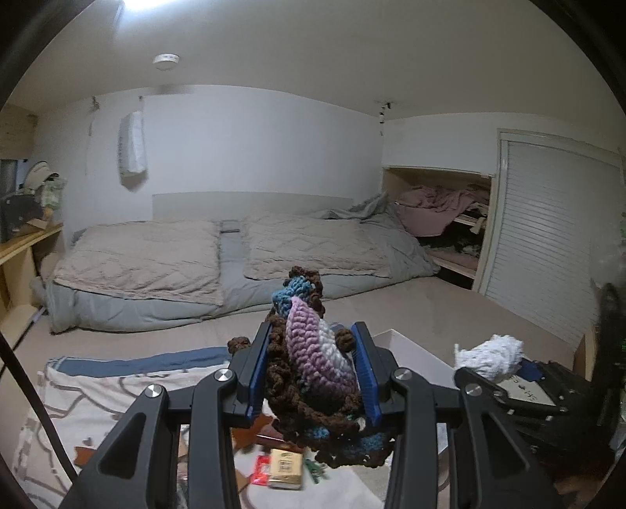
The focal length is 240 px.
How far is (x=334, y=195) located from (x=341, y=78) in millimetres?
707

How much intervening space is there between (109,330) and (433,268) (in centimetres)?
152.5

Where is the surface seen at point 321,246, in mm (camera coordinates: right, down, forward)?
(49, -100, 1054)

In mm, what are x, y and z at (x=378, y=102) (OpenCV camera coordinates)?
(381, -927, 1071)

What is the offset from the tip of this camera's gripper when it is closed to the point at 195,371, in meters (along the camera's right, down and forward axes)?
(-0.270, 0.207, 0.355)

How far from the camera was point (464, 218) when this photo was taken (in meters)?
1.05

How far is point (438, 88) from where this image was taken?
0.73 m

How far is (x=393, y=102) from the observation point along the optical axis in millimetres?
1029

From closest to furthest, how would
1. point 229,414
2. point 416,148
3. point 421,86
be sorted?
point 229,414 < point 421,86 < point 416,148

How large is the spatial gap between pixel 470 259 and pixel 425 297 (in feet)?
1.35

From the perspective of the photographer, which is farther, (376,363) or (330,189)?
(330,189)

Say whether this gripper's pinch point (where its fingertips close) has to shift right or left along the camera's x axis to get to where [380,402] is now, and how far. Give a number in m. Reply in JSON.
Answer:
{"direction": "right", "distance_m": 0.023}

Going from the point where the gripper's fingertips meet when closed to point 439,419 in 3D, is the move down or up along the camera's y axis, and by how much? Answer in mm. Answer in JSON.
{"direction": "down", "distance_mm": 17}

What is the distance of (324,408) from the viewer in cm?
9.1

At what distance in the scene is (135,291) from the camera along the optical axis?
2.182 ft

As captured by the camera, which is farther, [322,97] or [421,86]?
[322,97]

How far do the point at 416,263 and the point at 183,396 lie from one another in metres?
1.31

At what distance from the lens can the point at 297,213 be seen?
4.304 ft

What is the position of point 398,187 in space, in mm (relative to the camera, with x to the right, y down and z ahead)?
(633, -580, 1578)

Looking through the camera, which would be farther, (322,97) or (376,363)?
(322,97)

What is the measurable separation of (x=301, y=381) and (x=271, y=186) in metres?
1.23

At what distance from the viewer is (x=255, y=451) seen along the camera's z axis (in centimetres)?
34.3

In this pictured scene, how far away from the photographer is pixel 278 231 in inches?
40.85

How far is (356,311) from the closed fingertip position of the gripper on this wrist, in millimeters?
803

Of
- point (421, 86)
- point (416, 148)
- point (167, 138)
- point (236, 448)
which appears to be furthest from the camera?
point (416, 148)

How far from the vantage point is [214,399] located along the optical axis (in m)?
0.06
